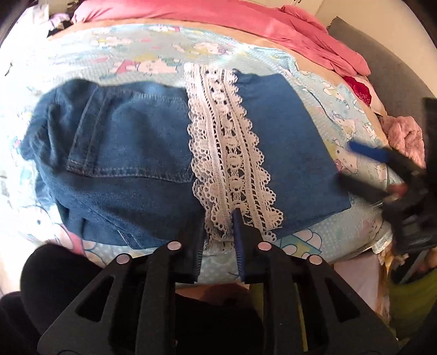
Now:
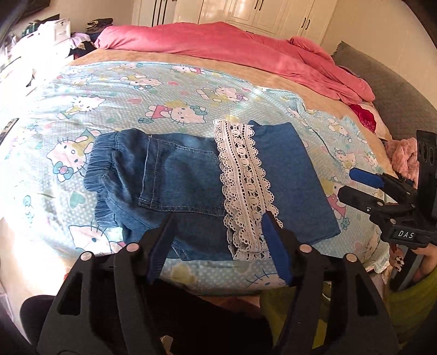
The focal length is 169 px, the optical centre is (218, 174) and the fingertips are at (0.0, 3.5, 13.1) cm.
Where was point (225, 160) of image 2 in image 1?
[194, 107]
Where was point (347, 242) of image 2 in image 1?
[354, 219]
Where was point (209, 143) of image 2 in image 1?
[178, 91]
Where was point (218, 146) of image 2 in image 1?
[187, 92]
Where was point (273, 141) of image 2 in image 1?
[261, 90]
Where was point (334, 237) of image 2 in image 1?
[342, 213]
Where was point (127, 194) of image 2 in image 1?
[53, 155]
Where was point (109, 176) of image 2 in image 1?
[39, 134]
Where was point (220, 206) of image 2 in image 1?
[187, 168]
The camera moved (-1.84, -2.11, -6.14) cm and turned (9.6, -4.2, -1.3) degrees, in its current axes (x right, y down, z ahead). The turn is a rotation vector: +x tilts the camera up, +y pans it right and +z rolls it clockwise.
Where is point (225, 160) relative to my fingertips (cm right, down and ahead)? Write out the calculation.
Same point in image 1: (194, 107)
Lens distortion: too large to triangulate
Estimated depth ≈ 22.0 cm
Right of the camera = (x - centre x) * depth / focal length = (225 - 218) * 22.0 / 169 = 0.9 cm
Down from the camera = (y - centre y) * depth / focal length = (160 - 174) * 22.0 / 169 = -1.8 cm
Offset = (right, down, depth) - fingertips = (0.9, -1.8, 22.0) - (0.0, 3.5, 13.1) = (0.9, -5.3, 8.9) cm
Between the fingers? no
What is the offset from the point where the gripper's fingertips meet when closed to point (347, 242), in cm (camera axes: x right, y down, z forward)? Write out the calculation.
Same point in image 1: (354, 219)
Lens distortion: too large to triangulate
Estimated depth ≈ 20.9 cm
Right of the camera ≈ 22.4 cm
Down from the camera ≈ 11.7 cm
Offset = (right, down, depth) - fingertips = (22.4, 11.7, 20.9) - (0.0, 3.5, 13.1) = (22.4, 8.2, 7.8) cm
Between the fingers? no
